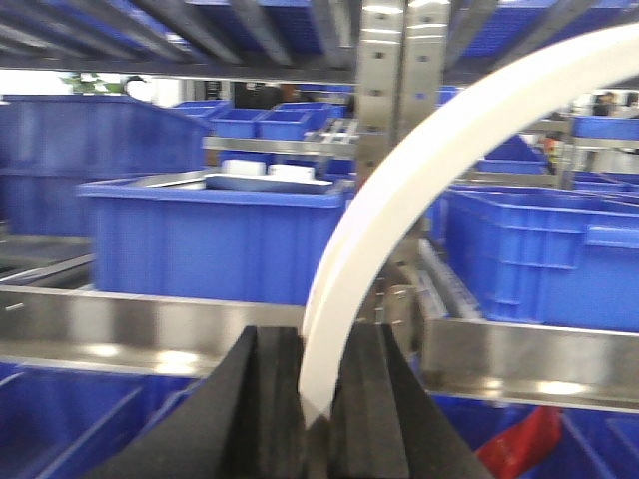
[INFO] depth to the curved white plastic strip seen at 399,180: 89 mm
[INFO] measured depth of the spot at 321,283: 99 mm
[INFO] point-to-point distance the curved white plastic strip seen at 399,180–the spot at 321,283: 26 mm
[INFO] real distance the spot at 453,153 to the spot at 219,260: 604 mm
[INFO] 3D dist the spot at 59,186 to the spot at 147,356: 510 mm
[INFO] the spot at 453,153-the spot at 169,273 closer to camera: the spot at 453,153
